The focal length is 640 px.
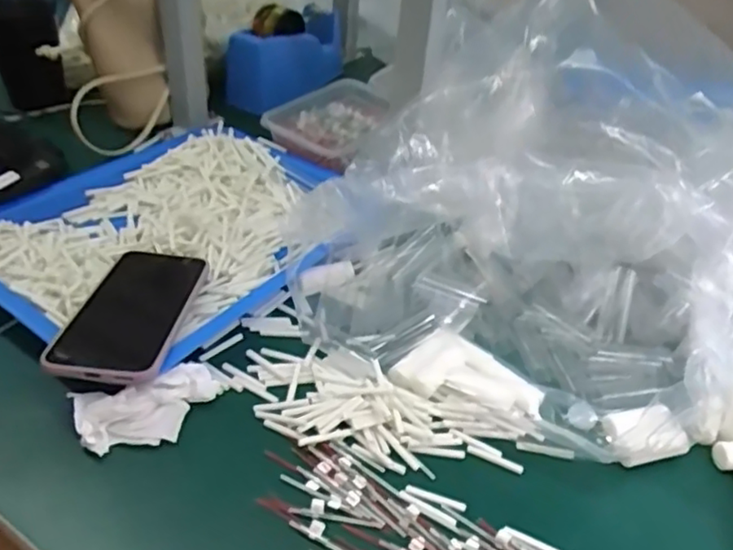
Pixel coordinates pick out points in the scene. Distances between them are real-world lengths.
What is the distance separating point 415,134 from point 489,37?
0.408ft

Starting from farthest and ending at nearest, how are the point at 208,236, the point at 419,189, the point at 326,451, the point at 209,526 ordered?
the point at 208,236 → the point at 419,189 → the point at 326,451 → the point at 209,526

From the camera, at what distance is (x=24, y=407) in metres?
0.46

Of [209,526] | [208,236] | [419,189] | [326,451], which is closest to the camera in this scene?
[209,526]

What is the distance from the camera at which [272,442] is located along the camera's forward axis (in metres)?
0.44

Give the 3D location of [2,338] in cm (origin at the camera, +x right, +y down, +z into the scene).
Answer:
(-27.3, 4.8, 48.6)

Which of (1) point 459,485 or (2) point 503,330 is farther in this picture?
(2) point 503,330

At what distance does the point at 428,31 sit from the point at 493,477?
359mm

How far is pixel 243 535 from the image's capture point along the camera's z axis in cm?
38.6

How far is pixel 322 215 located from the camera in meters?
0.55

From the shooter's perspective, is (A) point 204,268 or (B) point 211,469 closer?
(B) point 211,469

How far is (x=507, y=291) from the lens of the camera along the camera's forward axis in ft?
1.88

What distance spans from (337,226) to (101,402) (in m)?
0.24

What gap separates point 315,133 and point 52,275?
0.29 m

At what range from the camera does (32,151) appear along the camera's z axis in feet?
1.90

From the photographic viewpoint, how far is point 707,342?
17.18 inches

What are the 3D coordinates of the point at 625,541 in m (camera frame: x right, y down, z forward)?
(0.164, 0.169, 0.405)

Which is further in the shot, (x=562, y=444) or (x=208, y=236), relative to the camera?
(x=208, y=236)

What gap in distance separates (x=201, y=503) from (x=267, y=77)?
1.815ft

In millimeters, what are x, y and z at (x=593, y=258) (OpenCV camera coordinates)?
(183, -13, 516)

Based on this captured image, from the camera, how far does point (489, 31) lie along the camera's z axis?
0.57 m

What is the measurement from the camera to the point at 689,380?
1.359ft

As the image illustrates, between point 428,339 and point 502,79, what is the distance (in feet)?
0.79
